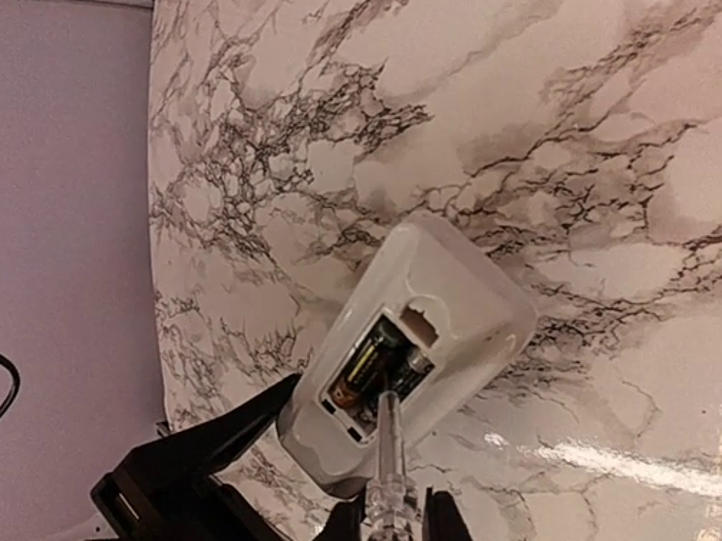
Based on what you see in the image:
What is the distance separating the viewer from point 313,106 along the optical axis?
366 millimetres

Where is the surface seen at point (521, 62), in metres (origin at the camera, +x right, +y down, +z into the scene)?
(0.082, -0.107, 0.231)

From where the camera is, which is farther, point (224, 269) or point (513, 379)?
point (224, 269)

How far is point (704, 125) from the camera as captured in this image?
0.167 m

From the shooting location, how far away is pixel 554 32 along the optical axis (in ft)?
0.704

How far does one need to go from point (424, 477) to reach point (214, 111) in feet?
1.353

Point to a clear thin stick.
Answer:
(388, 465)

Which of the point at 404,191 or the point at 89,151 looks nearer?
the point at 404,191

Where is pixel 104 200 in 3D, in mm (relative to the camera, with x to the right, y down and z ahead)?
(-409, -110, 710)

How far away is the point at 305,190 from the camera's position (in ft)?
1.253

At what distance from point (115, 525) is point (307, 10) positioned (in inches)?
14.77

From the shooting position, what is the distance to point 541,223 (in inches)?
9.22

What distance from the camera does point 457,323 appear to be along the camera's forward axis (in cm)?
12.5

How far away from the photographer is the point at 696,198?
0.572ft

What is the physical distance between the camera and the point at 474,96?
0.257 metres

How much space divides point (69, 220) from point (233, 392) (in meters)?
0.407

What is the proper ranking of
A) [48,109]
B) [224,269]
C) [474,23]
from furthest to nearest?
[48,109]
[224,269]
[474,23]

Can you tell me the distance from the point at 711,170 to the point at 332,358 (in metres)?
0.171
